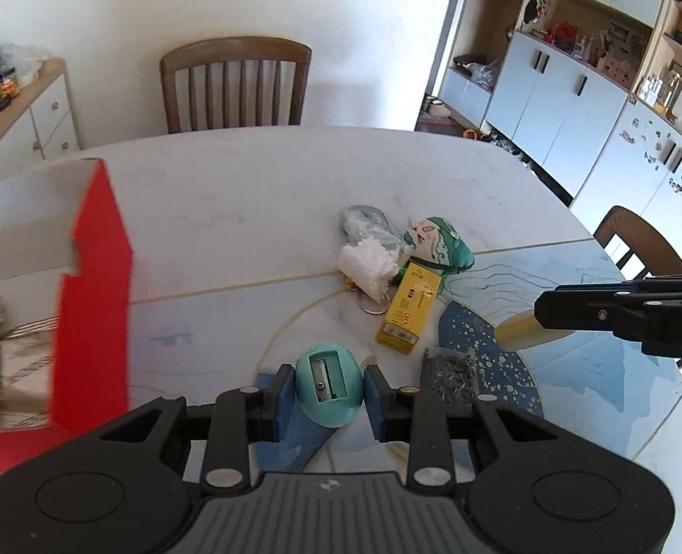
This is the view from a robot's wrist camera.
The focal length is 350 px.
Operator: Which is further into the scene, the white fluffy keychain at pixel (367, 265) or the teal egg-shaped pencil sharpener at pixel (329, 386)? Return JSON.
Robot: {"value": "white fluffy keychain"}
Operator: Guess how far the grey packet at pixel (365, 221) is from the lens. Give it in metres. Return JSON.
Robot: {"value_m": 0.348}
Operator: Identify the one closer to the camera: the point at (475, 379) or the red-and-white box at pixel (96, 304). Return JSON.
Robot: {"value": "red-and-white box at pixel (96, 304)"}
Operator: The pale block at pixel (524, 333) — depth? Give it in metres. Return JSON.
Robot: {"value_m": 0.168}
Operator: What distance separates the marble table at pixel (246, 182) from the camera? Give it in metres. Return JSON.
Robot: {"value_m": 0.399}
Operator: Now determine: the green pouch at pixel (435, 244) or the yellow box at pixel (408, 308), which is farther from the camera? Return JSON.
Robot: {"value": "green pouch"}
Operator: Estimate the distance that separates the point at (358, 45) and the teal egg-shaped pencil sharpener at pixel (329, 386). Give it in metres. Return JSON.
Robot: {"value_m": 1.234}
